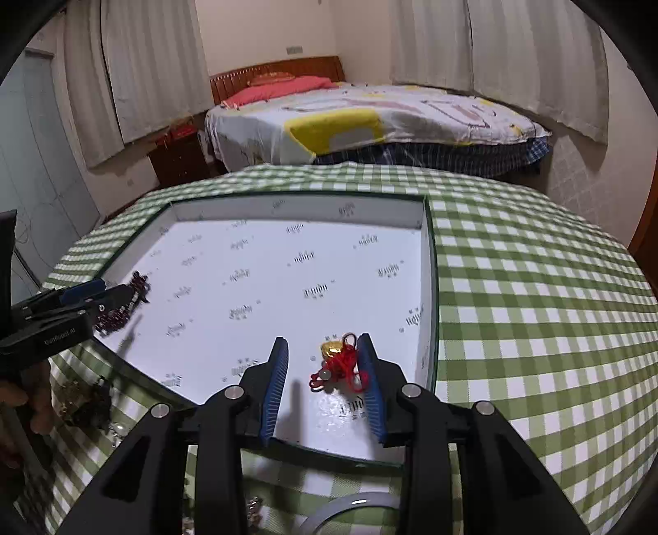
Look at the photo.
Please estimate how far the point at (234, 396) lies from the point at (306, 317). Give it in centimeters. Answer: Around 10.0 centimeters.
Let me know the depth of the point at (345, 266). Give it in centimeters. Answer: Depth: 20.0 centimeters.
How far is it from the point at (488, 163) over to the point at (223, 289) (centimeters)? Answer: Around 94.1 centimeters, point to point.
